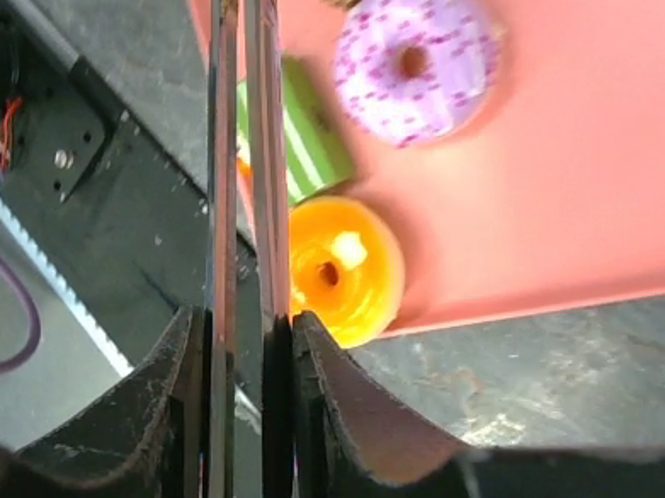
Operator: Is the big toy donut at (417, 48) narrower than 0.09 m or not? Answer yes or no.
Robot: yes
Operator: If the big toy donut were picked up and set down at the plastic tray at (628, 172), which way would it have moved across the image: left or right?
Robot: right
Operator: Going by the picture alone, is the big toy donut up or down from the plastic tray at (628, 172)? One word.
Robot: up
